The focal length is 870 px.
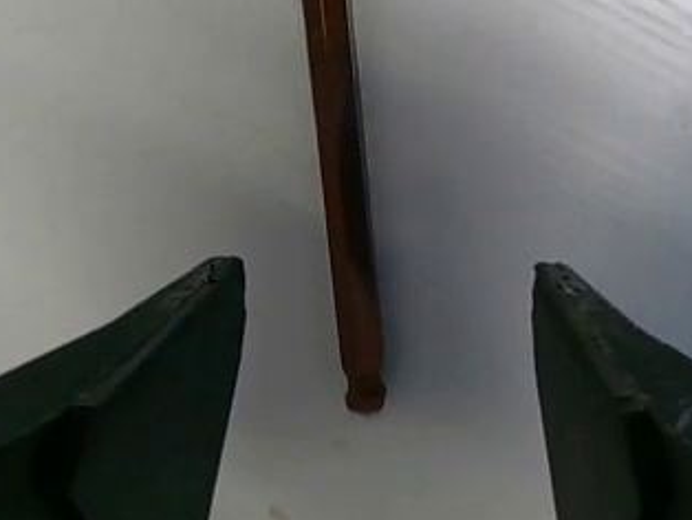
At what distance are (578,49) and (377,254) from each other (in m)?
0.069

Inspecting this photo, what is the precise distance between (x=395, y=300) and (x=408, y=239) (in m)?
0.017

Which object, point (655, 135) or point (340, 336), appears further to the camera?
point (340, 336)

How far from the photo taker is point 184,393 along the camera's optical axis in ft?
0.390

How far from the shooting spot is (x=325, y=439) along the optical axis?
0.234 meters

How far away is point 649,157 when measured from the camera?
19.4 centimetres

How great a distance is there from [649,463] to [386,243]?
0.461 ft

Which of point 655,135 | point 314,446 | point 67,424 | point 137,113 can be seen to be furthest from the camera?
point 314,446

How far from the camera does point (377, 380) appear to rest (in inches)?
8.74

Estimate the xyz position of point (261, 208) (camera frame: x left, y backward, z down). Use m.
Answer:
(0.021, -0.216, -0.013)

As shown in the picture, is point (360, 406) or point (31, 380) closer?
point (31, 380)

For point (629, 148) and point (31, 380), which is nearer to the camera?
point (31, 380)

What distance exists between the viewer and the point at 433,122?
0.201m

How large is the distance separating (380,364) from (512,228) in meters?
0.048

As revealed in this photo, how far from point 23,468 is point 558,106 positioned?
5.95 inches

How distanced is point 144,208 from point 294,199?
3.9 centimetres

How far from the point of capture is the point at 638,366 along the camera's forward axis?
94 mm

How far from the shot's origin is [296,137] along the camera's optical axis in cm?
20.8

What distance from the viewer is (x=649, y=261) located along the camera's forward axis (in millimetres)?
202

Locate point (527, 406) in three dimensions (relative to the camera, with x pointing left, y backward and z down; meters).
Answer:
(-0.046, -0.220, 0.037)

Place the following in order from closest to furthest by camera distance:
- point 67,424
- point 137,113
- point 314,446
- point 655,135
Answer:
1. point 67,424
2. point 655,135
3. point 137,113
4. point 314,446

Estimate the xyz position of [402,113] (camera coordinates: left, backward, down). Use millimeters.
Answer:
(-13, -201, -35)

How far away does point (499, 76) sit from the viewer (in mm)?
194
